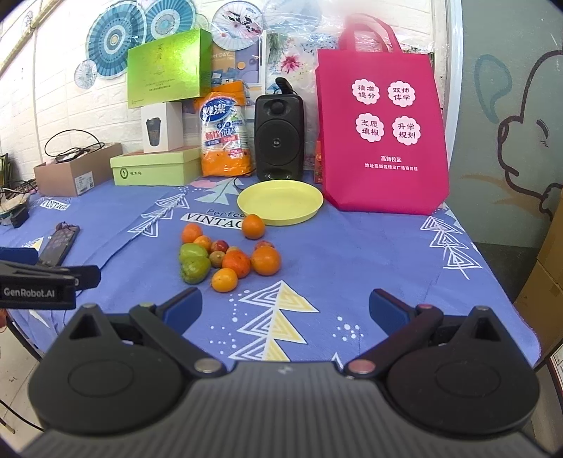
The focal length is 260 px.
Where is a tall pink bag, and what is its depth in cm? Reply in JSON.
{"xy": [382, 128], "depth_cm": 54.0}
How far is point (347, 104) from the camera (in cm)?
54.2
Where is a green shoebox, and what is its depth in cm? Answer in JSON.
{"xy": [169, 69], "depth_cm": 60.0}
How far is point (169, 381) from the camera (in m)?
0.047
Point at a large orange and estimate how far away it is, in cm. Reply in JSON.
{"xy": [266, 260], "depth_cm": 36.7}
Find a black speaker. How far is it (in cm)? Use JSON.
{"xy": [278, 113], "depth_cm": 60.4}
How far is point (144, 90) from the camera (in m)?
0.638
